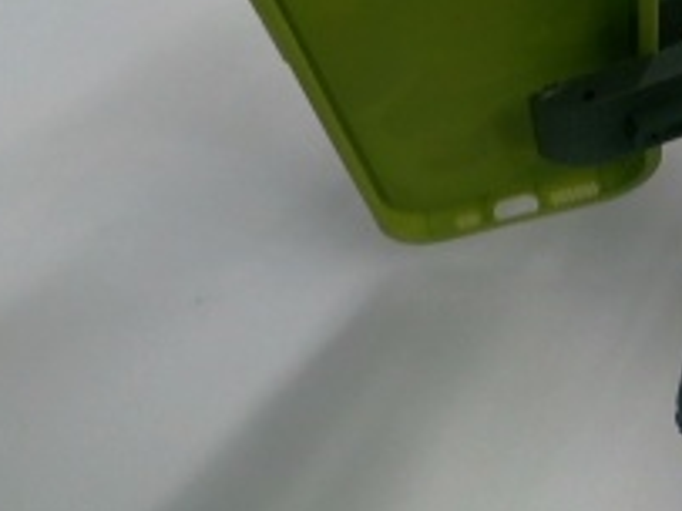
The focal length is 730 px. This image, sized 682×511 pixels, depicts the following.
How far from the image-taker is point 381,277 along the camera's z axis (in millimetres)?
247

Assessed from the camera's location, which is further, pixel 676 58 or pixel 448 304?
pixel 448 304

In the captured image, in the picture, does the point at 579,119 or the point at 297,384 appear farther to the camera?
the point at 297,384

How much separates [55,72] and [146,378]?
133 millimetres

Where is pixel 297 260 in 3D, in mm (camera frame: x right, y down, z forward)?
(-15, 2, 244)

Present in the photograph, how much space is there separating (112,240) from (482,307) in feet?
0.407

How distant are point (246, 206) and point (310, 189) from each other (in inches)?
0.97

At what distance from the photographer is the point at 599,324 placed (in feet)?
0.839

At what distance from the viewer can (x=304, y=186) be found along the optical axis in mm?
262

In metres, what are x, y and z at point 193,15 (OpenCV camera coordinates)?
(-0.063, -0.102, 0.301)

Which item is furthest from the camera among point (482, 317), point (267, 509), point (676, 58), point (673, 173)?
point (673, 173)

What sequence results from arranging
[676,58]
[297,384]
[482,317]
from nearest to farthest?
[676,58] → [297,384] → [482,317]

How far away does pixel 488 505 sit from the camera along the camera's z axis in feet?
0.697

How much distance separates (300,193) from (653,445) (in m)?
0.138

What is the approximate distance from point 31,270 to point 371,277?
110mm

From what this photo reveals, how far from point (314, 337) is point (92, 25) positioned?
162 mm

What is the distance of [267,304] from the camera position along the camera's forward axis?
0.233 meters

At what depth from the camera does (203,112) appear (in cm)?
27.2

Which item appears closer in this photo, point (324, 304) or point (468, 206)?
point (468, 206)

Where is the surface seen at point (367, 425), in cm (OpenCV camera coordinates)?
(0.7, 5.0, 21.8)

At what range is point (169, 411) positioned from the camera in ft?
0.679

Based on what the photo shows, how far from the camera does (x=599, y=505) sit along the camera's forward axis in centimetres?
22.0

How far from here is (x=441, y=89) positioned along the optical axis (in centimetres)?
18.0
